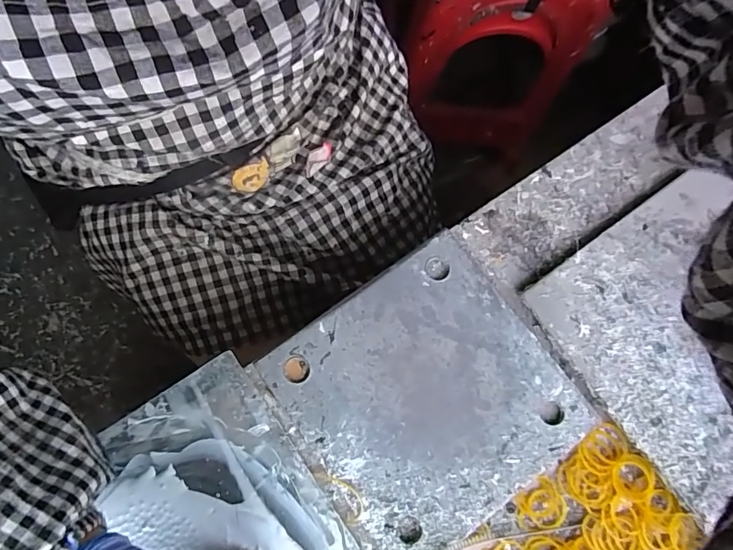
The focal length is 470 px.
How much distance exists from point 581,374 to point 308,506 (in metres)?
0.231

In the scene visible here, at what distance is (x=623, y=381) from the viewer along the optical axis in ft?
1.229

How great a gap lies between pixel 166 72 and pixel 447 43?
0.781m

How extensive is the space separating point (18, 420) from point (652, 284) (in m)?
0.462

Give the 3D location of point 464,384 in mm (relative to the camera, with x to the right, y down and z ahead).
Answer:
(74, 86, 367)

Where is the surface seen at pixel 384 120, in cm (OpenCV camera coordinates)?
(1.5, -15.3, 48.3)

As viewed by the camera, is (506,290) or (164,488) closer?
(164,488)

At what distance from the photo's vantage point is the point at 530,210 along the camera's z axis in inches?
16.50

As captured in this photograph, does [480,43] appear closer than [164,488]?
No

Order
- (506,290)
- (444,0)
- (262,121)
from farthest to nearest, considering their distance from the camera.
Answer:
1. (444,0)
2. (506,290)
3. (262,121)

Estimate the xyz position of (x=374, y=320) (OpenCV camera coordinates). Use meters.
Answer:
(0.005, 0.037, 0.371)

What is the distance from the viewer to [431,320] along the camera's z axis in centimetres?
37.7

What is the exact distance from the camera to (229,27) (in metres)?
0.210

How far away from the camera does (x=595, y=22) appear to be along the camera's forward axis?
34.14 inches

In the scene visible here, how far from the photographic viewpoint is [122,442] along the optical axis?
1.051 feet

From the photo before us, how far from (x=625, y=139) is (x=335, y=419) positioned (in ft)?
1.153

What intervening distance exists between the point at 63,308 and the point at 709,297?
1.141m

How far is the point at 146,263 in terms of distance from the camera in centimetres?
43.6

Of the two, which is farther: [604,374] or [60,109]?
[604,374]

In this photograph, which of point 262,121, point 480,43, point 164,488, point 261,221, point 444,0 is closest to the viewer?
point 164,488

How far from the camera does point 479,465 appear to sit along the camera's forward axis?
0.349 metres

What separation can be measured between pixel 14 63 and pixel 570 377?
39.3cm

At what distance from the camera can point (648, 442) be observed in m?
0.363
